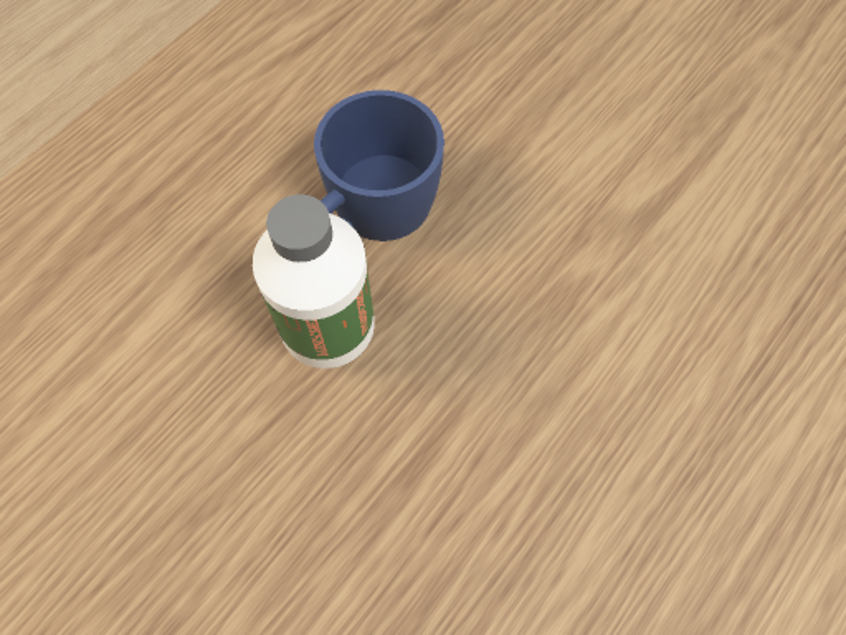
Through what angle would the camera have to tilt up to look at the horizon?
66°
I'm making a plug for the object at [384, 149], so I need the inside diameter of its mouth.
69 mm
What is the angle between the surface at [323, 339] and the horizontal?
90°
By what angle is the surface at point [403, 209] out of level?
86°
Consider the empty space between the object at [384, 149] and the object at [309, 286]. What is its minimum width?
5 mm
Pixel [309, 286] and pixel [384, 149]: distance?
167 mm
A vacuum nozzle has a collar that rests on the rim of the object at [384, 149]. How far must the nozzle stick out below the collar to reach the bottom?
54 mm
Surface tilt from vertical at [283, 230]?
90°
